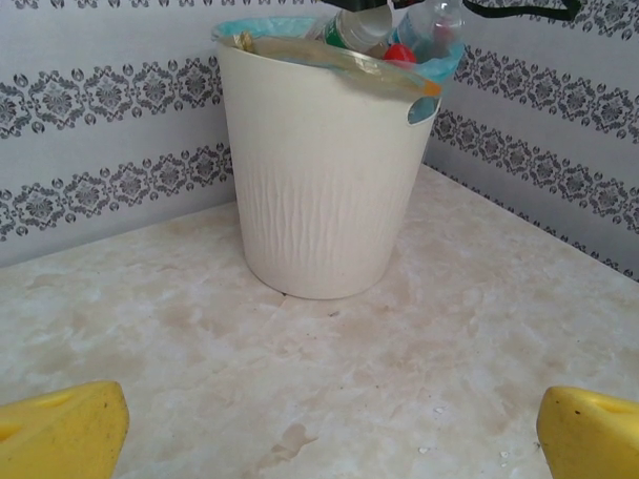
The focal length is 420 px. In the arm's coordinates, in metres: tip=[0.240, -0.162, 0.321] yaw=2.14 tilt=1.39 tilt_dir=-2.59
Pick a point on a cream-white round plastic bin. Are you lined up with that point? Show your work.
Cream-white round plastic bin: pixel (315, 188)
Where the gripper would land, going straight down: below the picture
Offset right in the picture ≈ -0.007 m
Offset up in the picture ≈ 0.330 m
Picture right, in the arm's axes = (cos(yaw), sin(yaw)) = (cos(2.14), sin(2.14)) = (-0.539, 0.842)
Picture up, in the arm's axes = (-sin(yaw), cos(yaw)) = (-0.842, -0.539)
Move = offset right × picture right + offset up × picture up = -0.007 × (-0.539, 0.842) + 0.330 × (-0.842, -0.539) = (-0.274, -0.184) m
Goal = tip + move = (0.240, -0.162) + (-0.274, -0.184) = (-0.034, -0.346) m
Length of the move = √((-0.274)² + (-0.184)²) = 0.330 m
Lined up (within 0.02 m)? 0.330 ≥ 0.02, so no
